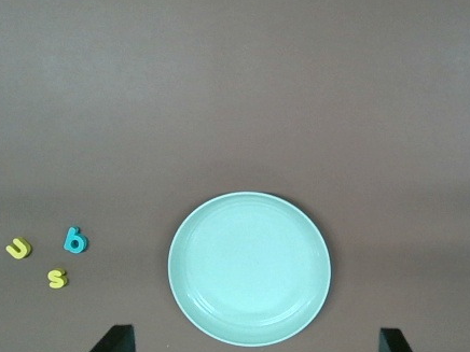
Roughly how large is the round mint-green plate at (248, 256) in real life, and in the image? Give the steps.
True size ≈ 19.7 cm
Edges: (168, 269), (330, 269)
Apparent size = 330 − 168 = 162 px
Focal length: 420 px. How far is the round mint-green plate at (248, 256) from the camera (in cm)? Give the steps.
Depth = focal length × true size ÷ apparent size = 420 × 19.7 ÷ 162 = 51.1 cm
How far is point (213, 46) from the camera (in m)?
0.485
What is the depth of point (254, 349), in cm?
55.0
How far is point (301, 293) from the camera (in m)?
0.525
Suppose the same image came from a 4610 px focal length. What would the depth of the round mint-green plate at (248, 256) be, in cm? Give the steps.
Depth = focal length × true size ÷ apparent size = 4610 × 19.7 ÷ 162 = 560.6 cm
